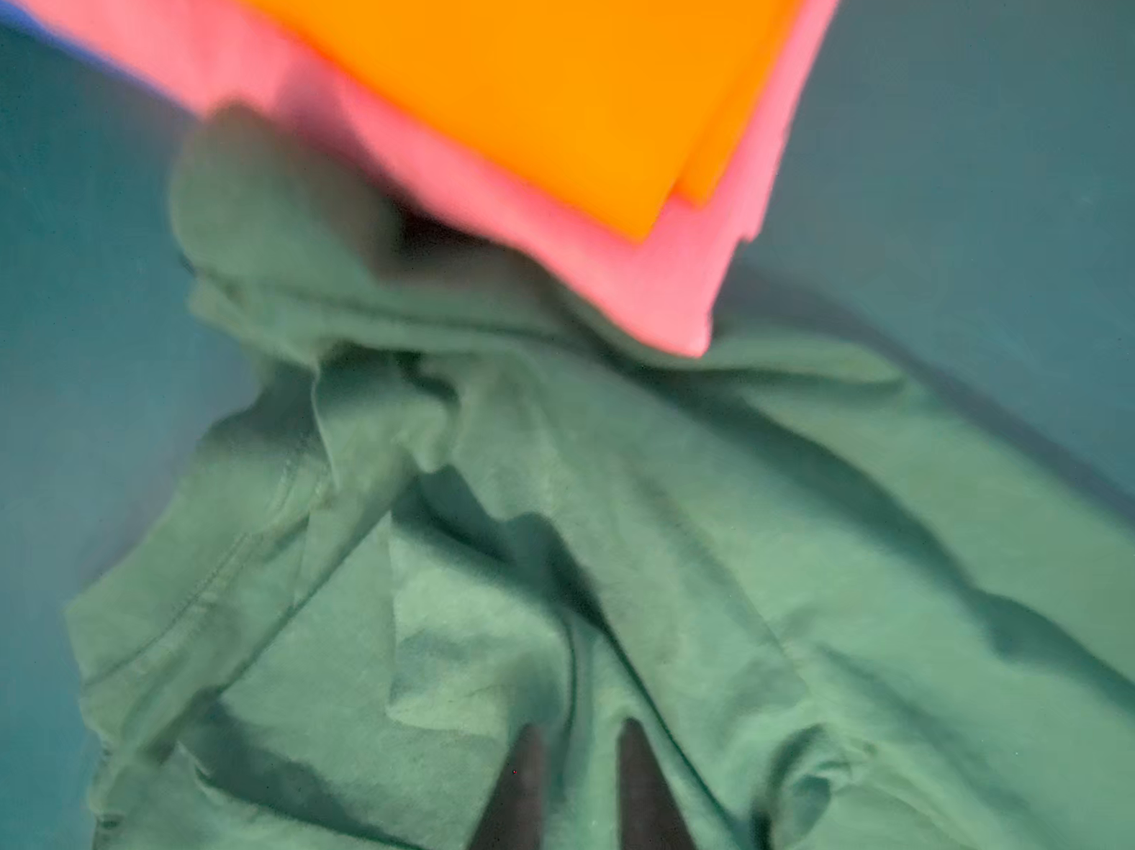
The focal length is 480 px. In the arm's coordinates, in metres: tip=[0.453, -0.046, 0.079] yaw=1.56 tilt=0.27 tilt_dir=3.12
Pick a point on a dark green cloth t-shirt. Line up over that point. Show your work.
Dark green cloth t-shirt: pixel (507, 521)
Spot straight below the gripper: (575, 570)
Gap right in the image ≈ -0.020 m
Gap up in the image ≈ 0.016 m
Image right, in the arm's axes = (cos(yaw), sin(yaw)) = (cos(1.56), sin(1.56)) = (0.011, 1.000)
Image up, in the arm's axes = (-sin(yaw), cos(yaw)) = (-1.000, 0.011)
Move = gap right * image right + gap up * image up = -0.020 * (0.011, 1.000) + 0.016 * (-1.000, 0.011) = (-0.016, -0.020) m
New position = tip + move = (0.453, -0.046) + (-0.016, -0.020) = (0.437, -0.066) m
Distance to move = sqrt((-0.016)^2 + (-0.020)^2) = 0.026 m
Lined up before the move (within 0.02 m)? 0.026 >= 0.02, so no
